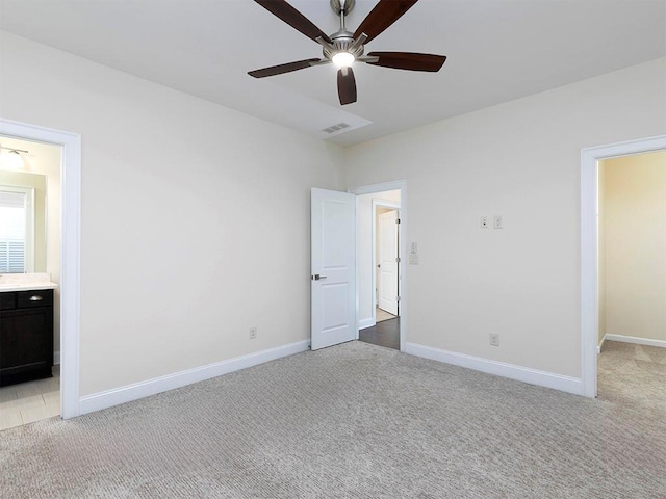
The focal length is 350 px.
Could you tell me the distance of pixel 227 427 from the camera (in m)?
2.46

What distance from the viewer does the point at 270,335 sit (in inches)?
155

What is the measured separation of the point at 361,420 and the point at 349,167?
132 inches

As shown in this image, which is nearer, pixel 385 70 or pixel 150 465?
pixel 150 465

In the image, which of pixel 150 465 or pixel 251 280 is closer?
pixel 150 465

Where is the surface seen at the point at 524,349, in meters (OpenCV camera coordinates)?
(1.83, 0.96, 3.30)

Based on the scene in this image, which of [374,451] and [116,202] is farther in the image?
[116,202]

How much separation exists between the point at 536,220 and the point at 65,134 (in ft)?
13.1

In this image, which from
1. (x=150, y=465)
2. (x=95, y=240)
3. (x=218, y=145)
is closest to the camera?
(x=150, y=465)

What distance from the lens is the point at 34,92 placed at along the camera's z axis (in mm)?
2457

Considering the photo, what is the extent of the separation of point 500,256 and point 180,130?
10.8ft

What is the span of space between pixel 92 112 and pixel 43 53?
1.47ft

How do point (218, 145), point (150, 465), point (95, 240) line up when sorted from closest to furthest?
point (150, 465)
point (95, 240)
point (218, 145)

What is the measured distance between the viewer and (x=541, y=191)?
3203mm

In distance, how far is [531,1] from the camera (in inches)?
80.0

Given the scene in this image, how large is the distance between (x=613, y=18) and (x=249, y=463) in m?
3.54

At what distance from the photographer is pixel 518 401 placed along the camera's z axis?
2852mm

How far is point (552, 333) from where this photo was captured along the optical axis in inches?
124

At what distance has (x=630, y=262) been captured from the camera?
15.0ft

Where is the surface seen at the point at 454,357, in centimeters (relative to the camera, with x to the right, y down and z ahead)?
(132, 117, 378)

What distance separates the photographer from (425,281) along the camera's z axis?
13.2 ft

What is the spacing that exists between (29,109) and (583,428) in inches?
176

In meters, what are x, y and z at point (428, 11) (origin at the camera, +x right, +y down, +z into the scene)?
(0.58, -1.44, 2.10)
